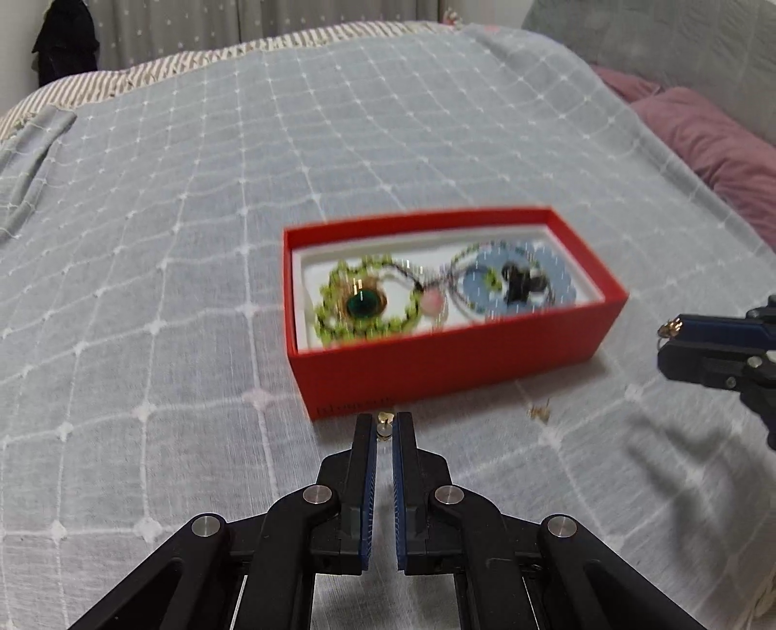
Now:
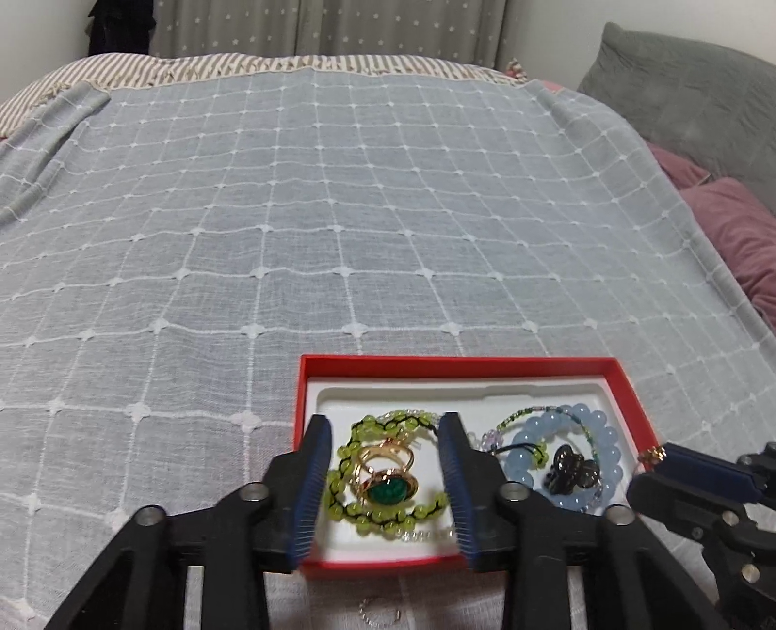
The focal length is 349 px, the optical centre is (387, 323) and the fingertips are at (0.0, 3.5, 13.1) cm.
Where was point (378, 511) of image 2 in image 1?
[359, 322]
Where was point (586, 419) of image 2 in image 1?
[531, 253]
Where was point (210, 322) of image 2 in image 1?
[208, 252]
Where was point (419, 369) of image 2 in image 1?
[377, 227]
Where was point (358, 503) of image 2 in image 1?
[342, 322]
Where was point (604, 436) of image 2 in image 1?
[551, 264]
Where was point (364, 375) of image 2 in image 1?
[335, 240]
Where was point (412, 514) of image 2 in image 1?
[388, 324]
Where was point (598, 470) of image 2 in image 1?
[547, 282]
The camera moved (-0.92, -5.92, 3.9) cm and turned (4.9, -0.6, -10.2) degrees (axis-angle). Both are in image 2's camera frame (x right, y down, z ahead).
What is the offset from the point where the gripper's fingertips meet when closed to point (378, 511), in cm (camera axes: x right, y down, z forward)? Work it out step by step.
In image 1: (359, 322)
Lens distortion: too large to triangulate
Estimated depth ≈ 11.9 cm
Right of the camera ≈ -0.3 cm
Down from the camera ≈ 7.1 cm
From the fingertips = (right, down, depth) − fingertips = (-0.3, 7.1, 11.9) − (0.0, 3.5, 13.1) = (-0.3, 3.6, -1.2) cm
Between the fingers? no
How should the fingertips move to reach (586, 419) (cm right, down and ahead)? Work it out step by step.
In image 1: (531, 253)
Lens distortion: too large to triangulate
Estimated depth ≈ 15.4 cm
Right of the camera ≈ 10.2 cm
Down from the camera ≈ 4.9 cm
From the fingertips = (right, down, depth) − fingertips = (10.2, 4.9, 15.4) − (0.0, 3.5, 13.1) = (10.2, 1.4, 2.3) cm
Between the fingers? no
